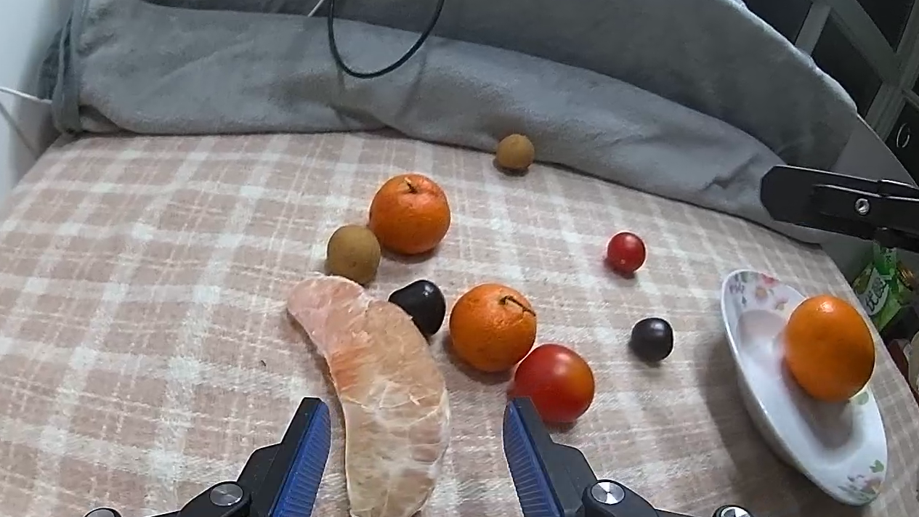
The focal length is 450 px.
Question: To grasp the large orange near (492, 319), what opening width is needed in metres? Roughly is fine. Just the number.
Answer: 0.03

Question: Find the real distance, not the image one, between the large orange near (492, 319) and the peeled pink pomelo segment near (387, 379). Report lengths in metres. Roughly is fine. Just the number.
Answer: 0.05

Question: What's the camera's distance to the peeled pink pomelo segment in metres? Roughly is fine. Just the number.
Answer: 0.15

